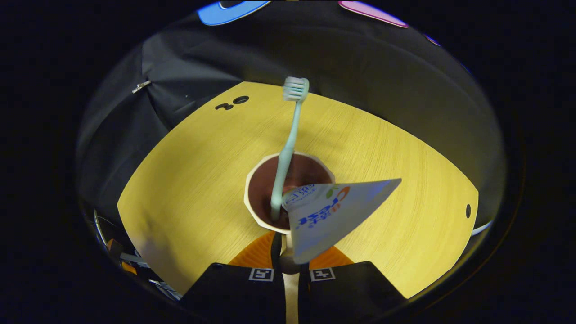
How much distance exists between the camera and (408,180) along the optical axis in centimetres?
21.9

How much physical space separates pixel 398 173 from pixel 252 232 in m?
0.294

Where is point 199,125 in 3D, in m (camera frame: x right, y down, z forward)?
(-0.264, -0.134, 0.355)

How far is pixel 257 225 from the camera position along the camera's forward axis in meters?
0.195

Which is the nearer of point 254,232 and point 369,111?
point 254,232

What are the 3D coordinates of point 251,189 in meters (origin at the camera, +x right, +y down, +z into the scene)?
(-0.030, 0.022, 0.112)

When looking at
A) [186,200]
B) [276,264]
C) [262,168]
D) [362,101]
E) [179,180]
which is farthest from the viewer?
[362,101]

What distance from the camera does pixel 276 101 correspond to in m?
0.387

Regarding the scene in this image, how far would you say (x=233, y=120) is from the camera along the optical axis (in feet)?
1.150

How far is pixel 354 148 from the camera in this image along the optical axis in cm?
27.3

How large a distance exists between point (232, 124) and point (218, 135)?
5.2 centimetres

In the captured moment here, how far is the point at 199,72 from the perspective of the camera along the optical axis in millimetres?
405

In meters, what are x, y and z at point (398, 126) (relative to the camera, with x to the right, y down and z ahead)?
(0.306, -0.124, 0.305)

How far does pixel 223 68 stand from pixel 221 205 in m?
0.561

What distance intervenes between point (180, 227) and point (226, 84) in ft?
2.023

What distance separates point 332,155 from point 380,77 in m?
0.229

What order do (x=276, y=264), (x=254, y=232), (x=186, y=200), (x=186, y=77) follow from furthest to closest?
(x=186, y=77) > (x=186, y=200) > (x=254, y=232) > (x=276, y=264)

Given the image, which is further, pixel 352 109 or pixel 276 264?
pixel 352 109

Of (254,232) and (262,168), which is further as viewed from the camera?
(254,232)

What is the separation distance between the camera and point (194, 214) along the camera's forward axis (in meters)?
0.204

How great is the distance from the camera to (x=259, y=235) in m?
0.186

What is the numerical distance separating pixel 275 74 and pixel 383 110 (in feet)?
1.148

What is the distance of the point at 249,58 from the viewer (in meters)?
0.333
